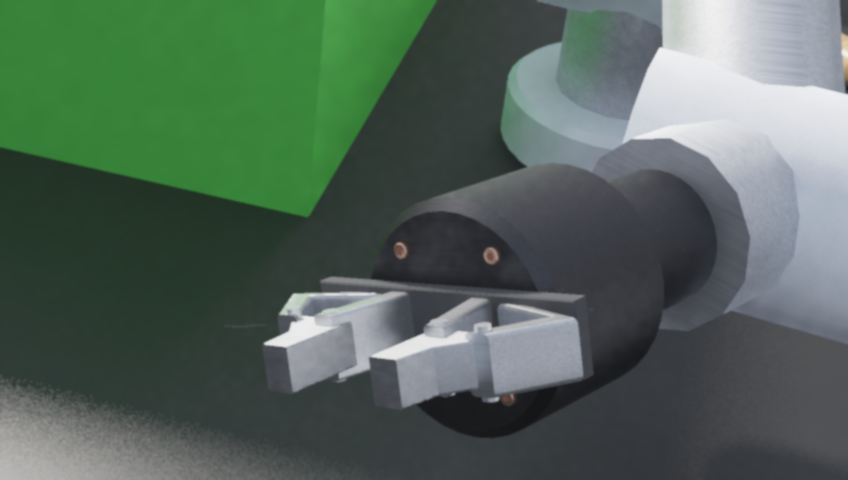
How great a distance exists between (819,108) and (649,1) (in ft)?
0.62

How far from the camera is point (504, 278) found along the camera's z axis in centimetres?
43.6

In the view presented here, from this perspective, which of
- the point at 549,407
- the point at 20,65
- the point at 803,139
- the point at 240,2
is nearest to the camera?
the point at 549,407

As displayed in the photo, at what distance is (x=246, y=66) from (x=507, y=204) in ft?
0.93

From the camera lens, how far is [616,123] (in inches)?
30.39

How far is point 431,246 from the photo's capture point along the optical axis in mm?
451

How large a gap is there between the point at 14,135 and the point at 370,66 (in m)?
0.18

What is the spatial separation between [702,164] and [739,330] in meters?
0.19

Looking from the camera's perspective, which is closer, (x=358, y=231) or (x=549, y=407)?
(x=549, y=407)

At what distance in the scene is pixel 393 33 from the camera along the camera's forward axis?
840mm

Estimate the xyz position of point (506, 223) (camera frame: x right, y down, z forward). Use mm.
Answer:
(23, -5, 435)

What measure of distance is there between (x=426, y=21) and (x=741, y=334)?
0.32 metres

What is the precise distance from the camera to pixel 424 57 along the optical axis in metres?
0.89

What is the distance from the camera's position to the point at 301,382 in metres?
0.43

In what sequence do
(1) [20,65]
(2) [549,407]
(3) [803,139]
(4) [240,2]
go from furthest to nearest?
(1) [20,65]
(4) [240,2]
(3) [803,139]
(2) [549,407]

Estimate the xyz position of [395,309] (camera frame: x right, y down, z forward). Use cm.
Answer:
(-0.8, 2.0, 45.0)

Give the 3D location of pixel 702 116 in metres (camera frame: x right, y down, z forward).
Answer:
(0.100, -0.044, 0.554)

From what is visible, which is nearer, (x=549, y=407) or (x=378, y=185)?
(x=549, y=407)

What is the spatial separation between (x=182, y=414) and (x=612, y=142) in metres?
0.27

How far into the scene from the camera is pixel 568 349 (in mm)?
407

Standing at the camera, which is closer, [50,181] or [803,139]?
[803,139]

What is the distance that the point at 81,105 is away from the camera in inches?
28.83

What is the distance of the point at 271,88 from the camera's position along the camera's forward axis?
27.65 inches
